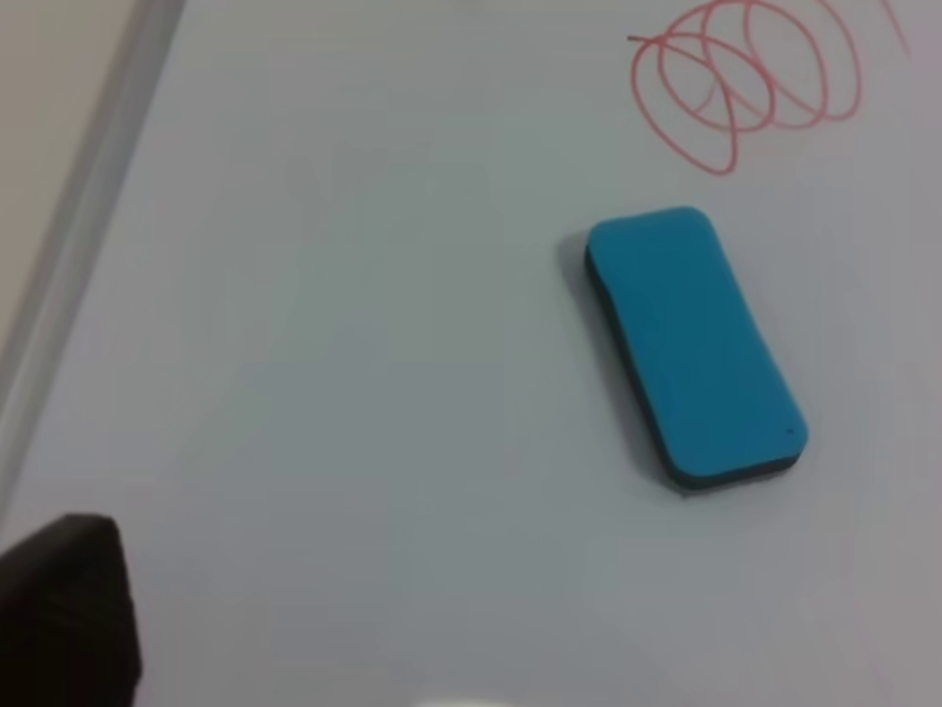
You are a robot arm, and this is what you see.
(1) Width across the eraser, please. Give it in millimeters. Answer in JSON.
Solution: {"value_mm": 49}
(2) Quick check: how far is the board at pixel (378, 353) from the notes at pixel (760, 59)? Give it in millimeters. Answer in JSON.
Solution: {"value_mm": 213}
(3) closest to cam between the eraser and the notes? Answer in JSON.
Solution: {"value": "eraser"}
